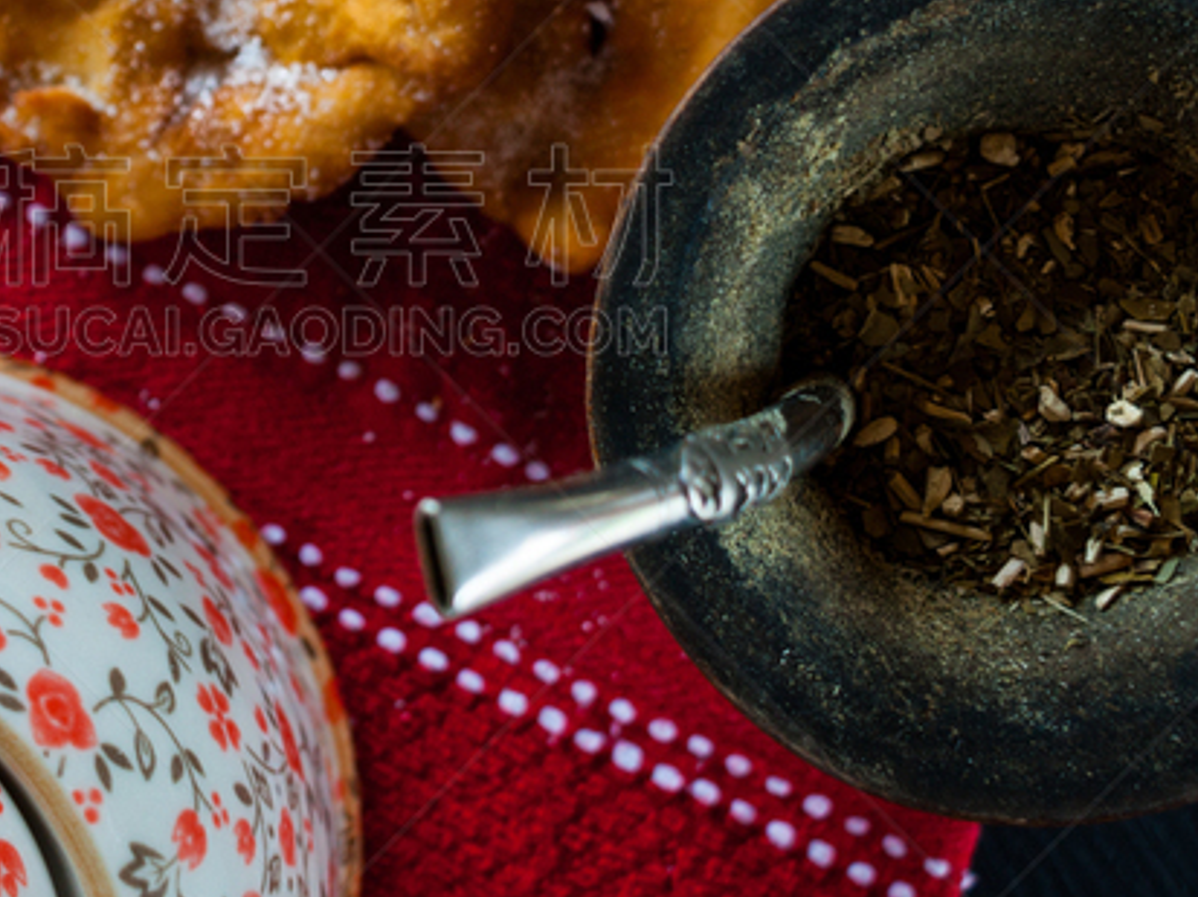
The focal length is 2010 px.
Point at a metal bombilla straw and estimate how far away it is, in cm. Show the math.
Position in the image: (625, 497)
Edges: (422, 573), (851, 416)
Apparent size = sqrt((851 - 422)^2 + (573 - 416)^2) = 457 px
Real size ≈ 5.0 cm
Depth = focal length * real size / apparent size = 2010 * 5.0 / 457 = 22.0 cm
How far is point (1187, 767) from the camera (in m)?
0.260
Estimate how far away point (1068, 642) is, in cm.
27.3
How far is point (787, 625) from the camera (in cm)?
26.8
